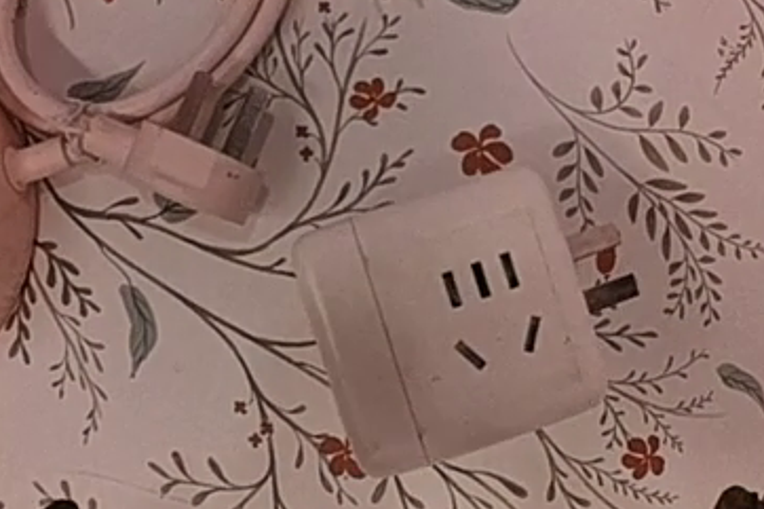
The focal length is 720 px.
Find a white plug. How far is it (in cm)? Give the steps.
Location: (444, 300)
Endpoints: (326, 362), (578, 281)
Span in the image = sqrt((578 - 326)^2 + (362 - 281)^2) = 265 px
Physical span: about 5.5 cm
Distance = focal length * physical span / span in the image = 720 * 5.5 / 265 = 14.9 cm
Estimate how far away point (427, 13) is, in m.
0.215
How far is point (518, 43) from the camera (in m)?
0.214
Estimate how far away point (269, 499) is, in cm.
19.4
